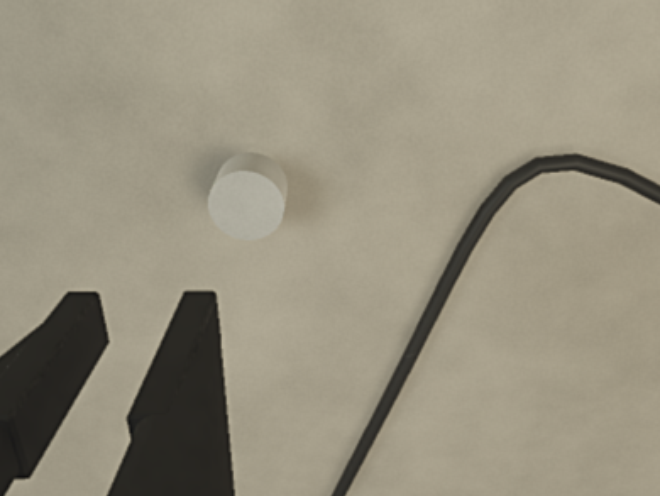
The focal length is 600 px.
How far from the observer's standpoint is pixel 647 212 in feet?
0.66

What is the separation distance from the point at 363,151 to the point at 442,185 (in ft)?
0.10

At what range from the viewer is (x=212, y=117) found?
0.19m

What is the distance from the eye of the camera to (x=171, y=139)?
0.625 ft

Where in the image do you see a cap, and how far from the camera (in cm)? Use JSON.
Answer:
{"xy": [247, 197], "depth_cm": 18.2}

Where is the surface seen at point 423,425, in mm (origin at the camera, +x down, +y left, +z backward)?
(74, -39, -249)

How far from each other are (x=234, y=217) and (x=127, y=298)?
0.06 metres

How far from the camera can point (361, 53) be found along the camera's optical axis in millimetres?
178

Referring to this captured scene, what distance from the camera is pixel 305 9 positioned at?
0.17m

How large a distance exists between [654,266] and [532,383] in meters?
0.07

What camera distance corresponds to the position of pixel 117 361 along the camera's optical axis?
0.764 feet

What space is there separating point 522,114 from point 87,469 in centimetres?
22.6

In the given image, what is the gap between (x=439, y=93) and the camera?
0.601ft

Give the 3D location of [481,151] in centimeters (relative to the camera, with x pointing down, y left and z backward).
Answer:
(-3.1, -4.9, -19.2)

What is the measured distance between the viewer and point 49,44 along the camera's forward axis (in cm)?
17.7
